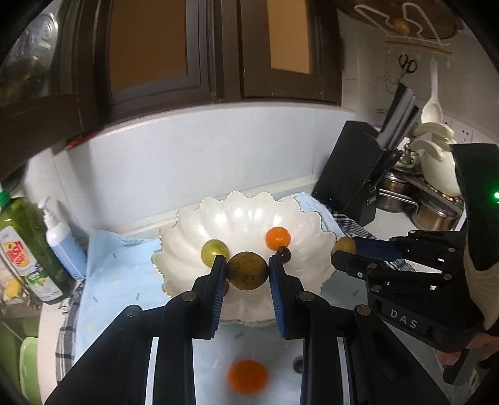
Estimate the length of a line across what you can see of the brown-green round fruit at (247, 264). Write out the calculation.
Real size ≈ 2.4 cm
Edges: (247, 251), (247, 290)
Size in the image = 290 - 251 = 39 px
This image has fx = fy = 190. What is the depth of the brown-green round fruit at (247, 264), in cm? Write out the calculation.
Depth = focal length * real size / size in the image = 190 * 2.4 / 39 = 11.7 cm
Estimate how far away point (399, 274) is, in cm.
9.2
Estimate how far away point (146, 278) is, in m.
0.29
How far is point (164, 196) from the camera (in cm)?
35.6
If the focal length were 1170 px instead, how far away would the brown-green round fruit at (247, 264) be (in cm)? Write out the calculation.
Depth = focal length * real size / size in the image = 1170 * 2.4 / 39 = 72.0 cm
